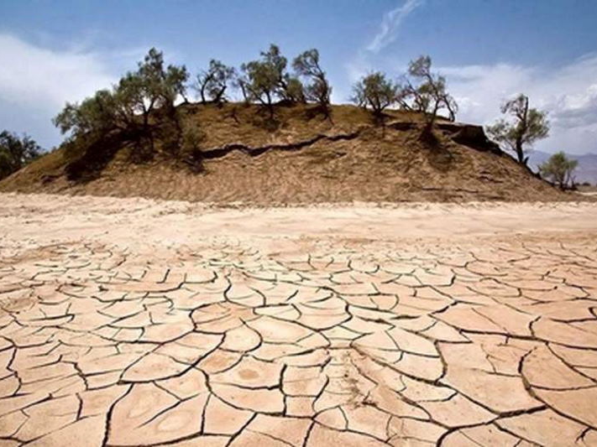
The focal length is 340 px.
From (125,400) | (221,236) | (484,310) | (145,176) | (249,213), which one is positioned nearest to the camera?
(125,400)

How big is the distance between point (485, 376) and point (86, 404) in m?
2.77

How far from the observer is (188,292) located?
401 centimetres

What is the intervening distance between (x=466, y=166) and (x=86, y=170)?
2035cm

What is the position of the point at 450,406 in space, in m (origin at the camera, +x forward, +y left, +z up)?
(2.21, -0.97, -1.17)

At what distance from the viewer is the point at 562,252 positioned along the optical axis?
19.2 ft

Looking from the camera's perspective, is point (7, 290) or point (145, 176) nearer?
point (7, 290)

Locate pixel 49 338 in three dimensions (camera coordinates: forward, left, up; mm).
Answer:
(2959, 2232, -1028)

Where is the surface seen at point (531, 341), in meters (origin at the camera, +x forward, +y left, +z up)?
(2.98, -1.99, -1.01)

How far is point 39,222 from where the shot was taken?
28.9 feet

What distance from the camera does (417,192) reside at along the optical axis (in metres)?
14.9

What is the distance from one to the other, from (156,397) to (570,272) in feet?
17.6

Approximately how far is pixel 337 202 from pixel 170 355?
11213 mm

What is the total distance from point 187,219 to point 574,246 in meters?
8.83

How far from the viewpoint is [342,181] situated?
16.4 m

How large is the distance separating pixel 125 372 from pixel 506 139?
2750 centimetres

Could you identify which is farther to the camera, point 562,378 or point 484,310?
point 484,310

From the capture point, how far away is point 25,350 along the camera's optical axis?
2.76 meters

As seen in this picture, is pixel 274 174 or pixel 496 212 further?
pixel 274 174

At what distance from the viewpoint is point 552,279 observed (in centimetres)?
448

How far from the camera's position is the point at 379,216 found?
33.4ft

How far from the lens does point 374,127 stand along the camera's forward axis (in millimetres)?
21172

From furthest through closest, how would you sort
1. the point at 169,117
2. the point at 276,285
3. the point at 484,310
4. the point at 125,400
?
the point at 169,117 → the point at 276,285 → the point at 484,310 → the point at 125,400
